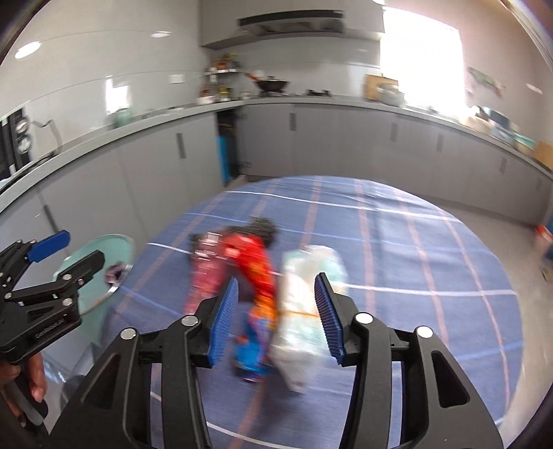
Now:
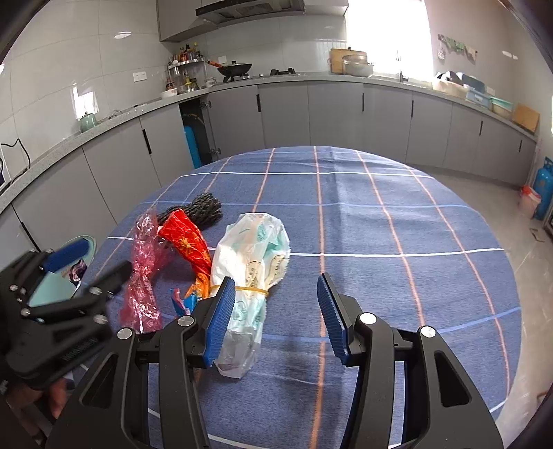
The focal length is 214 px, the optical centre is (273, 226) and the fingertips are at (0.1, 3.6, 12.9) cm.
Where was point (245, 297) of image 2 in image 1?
[312, 323]
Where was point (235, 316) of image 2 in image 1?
[305, 339]
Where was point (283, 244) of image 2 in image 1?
[342, 276]
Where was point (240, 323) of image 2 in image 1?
[312, 345]
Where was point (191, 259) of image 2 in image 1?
[256, 283]
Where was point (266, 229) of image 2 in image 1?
[329, 262]
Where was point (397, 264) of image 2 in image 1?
[429, 300]
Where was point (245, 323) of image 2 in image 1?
[317, 346]
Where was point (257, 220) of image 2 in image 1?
[320, 253]
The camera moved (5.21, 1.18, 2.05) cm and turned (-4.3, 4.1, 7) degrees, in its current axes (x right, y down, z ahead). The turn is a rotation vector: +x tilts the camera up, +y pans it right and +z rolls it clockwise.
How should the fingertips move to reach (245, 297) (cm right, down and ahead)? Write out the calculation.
Match in image 1: (312, 323)
Lens distortion: too large to triangulate
Depth ≈ 14.9 cm
Right of the camera ≈ -2.1 cm
Down from the camera ≈ 5.2 cm
Offset = (right, down, depth) - fingertips = (-2.1, 5.2, 14.9) - (0.1, 3.6, 12.9) = (-2.2, 1.6, 2.0) cm
If I closed now, would that point be between the fingertips? no
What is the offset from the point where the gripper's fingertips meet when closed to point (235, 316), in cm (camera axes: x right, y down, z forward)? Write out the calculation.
Match in image 1: (305, 339)
Lens distortion: too large to triangulate
Depth ≈ 13.5 cm
Right of the camera ≈ -2.6 cm
Down from the camera ≈ 6.1 cm
Offset = (right, down, depth) - fingertips = (-2.6, 6.1, 13.5) - (0.1, 3.6, 12.9) = (-2.7, 2.5, 0.6) cm
If I closed now, would that point be between the fingertips? no
